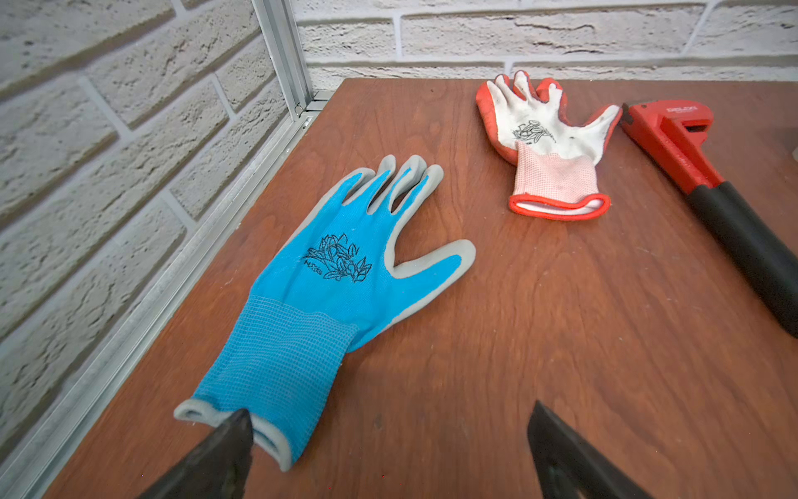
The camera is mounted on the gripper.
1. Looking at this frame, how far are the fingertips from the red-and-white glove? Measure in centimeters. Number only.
25.1
